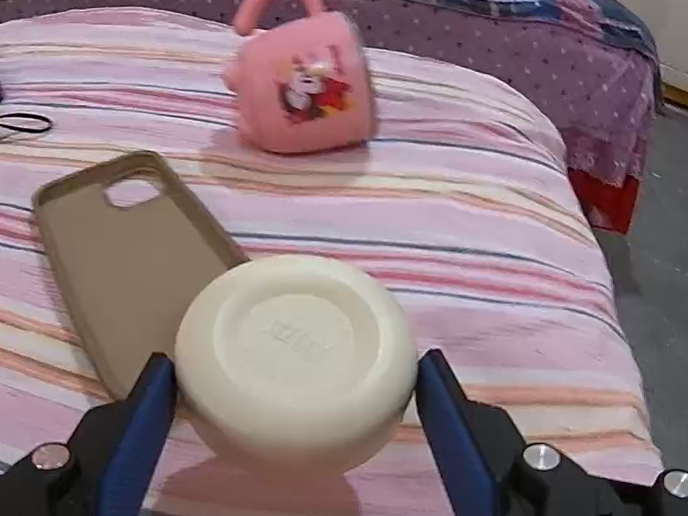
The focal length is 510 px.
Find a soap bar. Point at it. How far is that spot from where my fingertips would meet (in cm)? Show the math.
Where the fingertips would meet: pixel (297, 365), depth: about 12.9 cm
Soap bar: pixel (297, 357), depth: about 10.7 cm
Forward = object depth - fingertip depth = 10.7 - 12.9 = -2.2 cm
Right of the fingertips: about 0.0 cm
Down from the fingertips: about -0.8 cm
Total distance = sqrt(forward^2 + right^2 + down^2) = sqrt((-2.2)^2 + 0.0^2 + (-0.8)^2) = 2.3 cm
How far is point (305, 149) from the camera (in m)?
0.279
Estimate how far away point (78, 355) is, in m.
0.176
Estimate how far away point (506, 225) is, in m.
0.237
